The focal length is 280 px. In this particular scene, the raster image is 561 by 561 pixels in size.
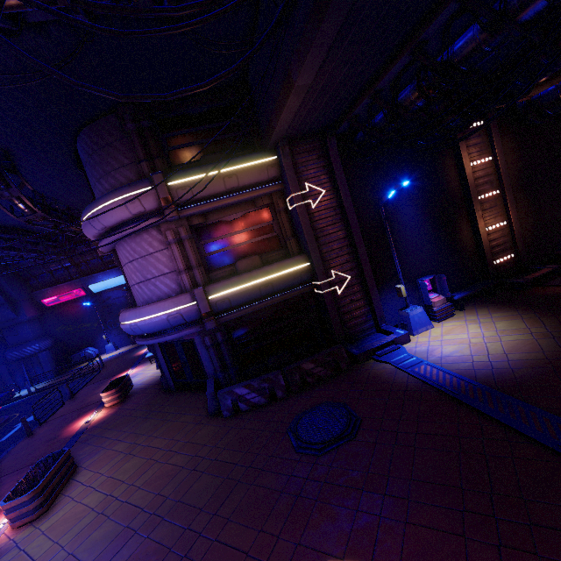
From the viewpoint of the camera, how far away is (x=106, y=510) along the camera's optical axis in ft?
24.7

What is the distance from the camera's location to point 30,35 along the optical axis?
7531mm

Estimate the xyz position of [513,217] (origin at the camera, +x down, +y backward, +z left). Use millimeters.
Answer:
(-3194, -14297, -11862)

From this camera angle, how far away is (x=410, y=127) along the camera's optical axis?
10641 mm

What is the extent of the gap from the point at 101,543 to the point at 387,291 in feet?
41.7

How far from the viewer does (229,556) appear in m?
5.32

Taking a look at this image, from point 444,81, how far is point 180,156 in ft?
32.2

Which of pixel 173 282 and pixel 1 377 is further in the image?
pixel 1 377

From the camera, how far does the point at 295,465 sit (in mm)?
6969

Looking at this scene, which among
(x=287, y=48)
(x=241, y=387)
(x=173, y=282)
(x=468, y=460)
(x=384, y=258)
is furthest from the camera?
(x=384, y=258)

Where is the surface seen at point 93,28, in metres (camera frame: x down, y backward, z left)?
(-4.71, -5.25, 3.50)

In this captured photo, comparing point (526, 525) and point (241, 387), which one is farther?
point (241, 387)

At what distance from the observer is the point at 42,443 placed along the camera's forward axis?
13.1 m

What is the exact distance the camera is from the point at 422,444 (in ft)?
21.0

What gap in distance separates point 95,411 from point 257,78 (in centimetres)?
1759

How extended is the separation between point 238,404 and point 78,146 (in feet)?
42.7

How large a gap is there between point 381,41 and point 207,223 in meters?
8.53

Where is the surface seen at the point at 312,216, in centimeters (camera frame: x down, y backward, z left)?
(-273, -1204, -137)

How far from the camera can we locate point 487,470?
5.36 metres

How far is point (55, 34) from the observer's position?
304 inches

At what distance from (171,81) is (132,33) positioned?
6.44 meters

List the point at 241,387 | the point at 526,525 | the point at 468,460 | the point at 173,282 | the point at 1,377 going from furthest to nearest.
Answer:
the point at 1,377, the point at 173,282, the point at 241,387, the point at 468,460, the point at 526,525
